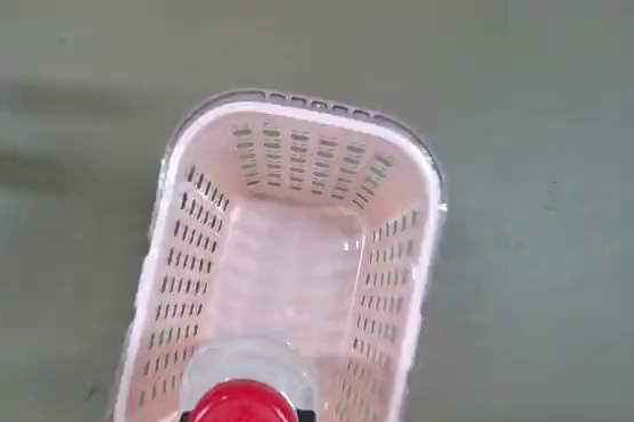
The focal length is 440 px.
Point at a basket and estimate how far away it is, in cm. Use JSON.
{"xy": [301, 207], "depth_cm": 46.4}
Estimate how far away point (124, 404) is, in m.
0.298
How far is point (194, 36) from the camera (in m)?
0.481
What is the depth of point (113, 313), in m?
0.472
